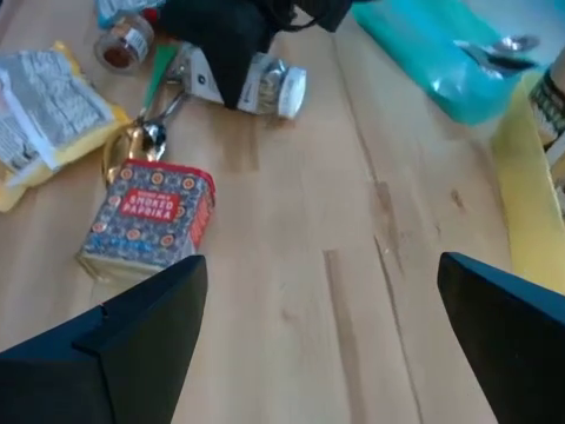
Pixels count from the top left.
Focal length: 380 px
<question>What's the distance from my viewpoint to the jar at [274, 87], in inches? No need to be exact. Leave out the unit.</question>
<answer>13</answer>
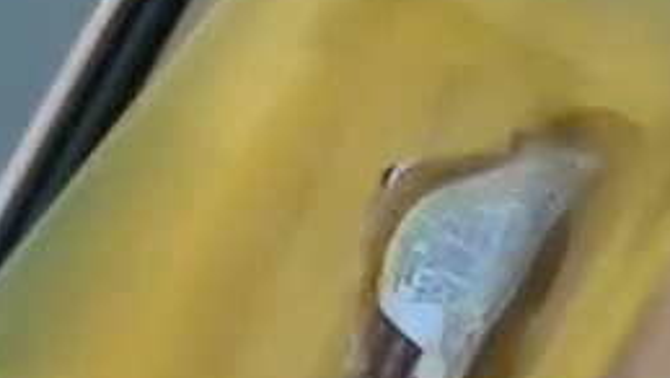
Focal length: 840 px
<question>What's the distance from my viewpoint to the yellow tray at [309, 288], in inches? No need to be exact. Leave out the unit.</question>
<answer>13</answer>
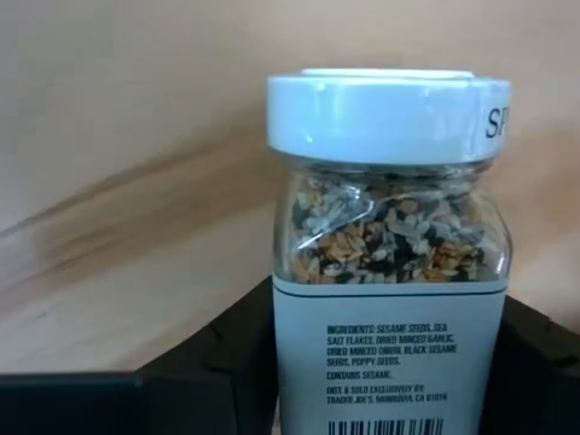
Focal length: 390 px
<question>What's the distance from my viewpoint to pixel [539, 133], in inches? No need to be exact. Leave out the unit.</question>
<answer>5</answer>
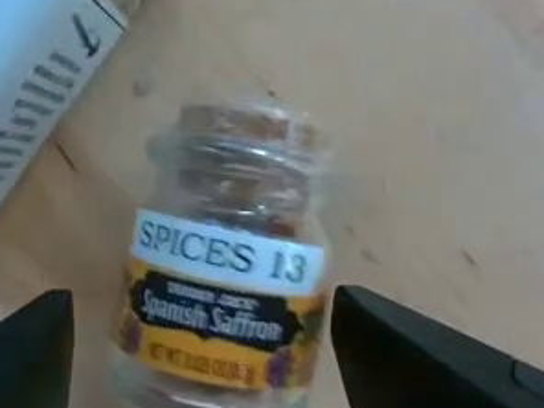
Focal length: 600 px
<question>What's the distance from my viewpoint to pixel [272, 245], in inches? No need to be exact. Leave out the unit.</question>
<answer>4</answer>
